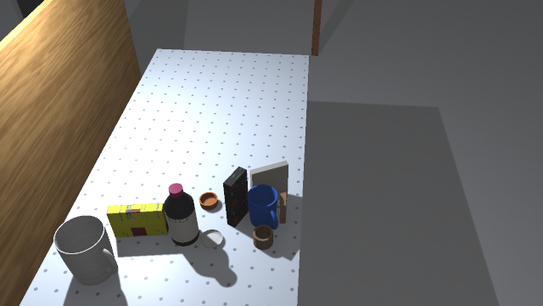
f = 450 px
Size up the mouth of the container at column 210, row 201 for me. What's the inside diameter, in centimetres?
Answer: About 4.0 cm.
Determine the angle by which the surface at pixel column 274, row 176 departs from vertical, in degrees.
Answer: About 0 deg.
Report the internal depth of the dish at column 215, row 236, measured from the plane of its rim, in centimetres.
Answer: About 0.8 cm.
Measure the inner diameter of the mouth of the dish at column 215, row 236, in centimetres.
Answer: About 5.0 cm.
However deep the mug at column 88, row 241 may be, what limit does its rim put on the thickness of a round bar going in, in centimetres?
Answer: About 9.5 cm.
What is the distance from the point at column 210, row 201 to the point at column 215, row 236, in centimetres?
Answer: About 10.7 cm.
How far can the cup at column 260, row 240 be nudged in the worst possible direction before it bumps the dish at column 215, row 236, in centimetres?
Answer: About 7.1 cm.
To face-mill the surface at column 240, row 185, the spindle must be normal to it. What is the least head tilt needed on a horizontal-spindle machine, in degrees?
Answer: About 0 deg.
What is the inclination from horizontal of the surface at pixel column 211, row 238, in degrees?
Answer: About 1 deg.
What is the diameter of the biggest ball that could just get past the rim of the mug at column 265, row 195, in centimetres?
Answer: About 6.3 cm.
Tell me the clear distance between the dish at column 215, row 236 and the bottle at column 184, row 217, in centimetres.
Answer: About 0.7 cm.
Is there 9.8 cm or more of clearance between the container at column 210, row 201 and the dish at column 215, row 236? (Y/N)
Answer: N.
